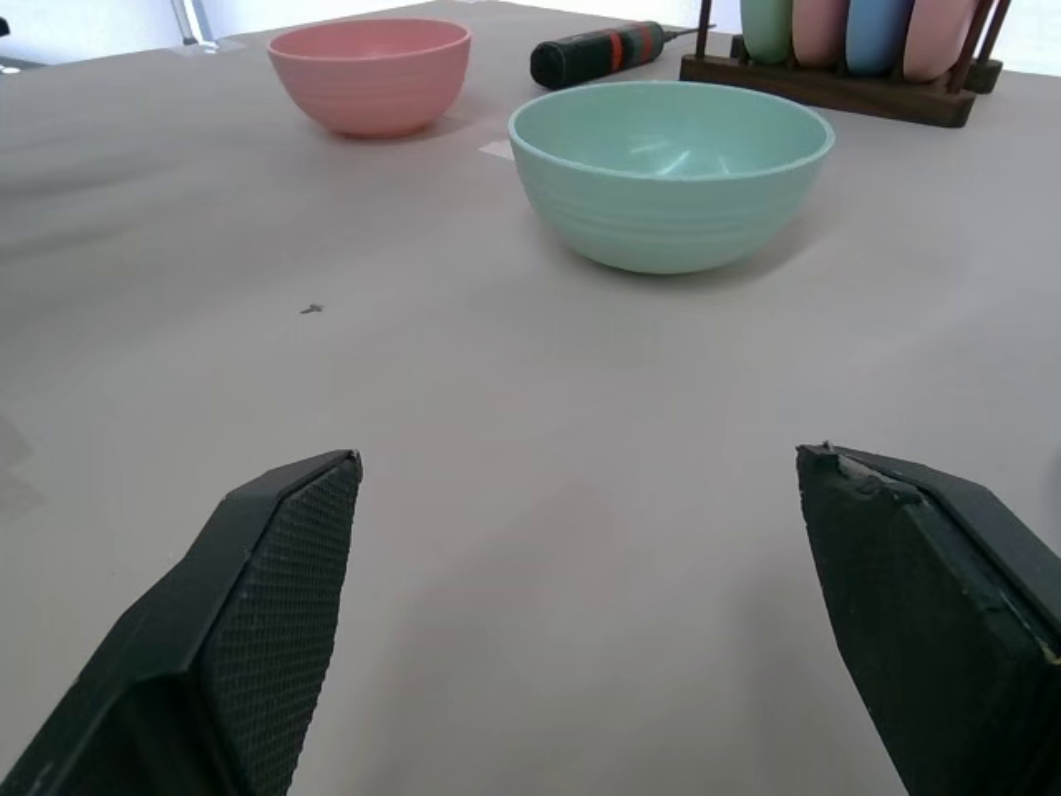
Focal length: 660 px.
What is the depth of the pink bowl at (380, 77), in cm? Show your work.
Physical size ~ 11.1 cm
Edge pixels: (279, 77), (463, 77)
Size in pixels = 463 - 279 = 184 px
Distance from the camera = focal length * physical size / size in pixels = 660 * 11.1 / 184 = 39.8 cm
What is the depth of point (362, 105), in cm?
39.3
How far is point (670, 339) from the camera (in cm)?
23.3
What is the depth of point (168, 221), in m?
0.330
